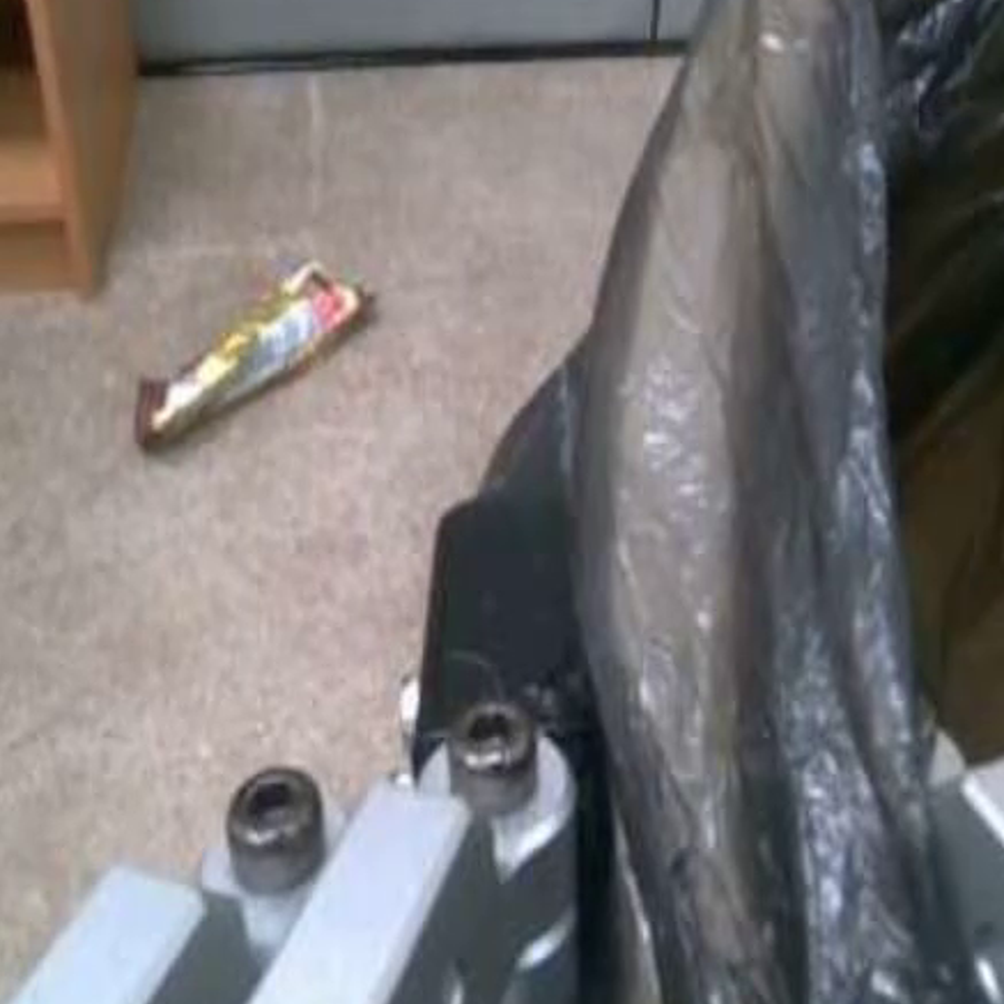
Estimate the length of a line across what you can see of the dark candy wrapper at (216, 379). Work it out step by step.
Physical size ~ 19.3 cm
Edge pixels: (135, 440), (348, 283)
Size in the image = sqrt((348 - 135)**2 + (440 - 283)**2) = 265 px
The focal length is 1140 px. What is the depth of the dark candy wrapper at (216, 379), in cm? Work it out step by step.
Distance = focal length * physical size / size in the image = 1140 * 19.3 / 265 = 83.0 cm
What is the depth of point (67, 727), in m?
0.673
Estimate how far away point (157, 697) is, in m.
0.690
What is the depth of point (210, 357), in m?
0.843
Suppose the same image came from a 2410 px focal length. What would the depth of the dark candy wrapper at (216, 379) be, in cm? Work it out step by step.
Distance = focal length * physical size / size in the image = 2410 * 19.3 / 265 = 175.5 cm
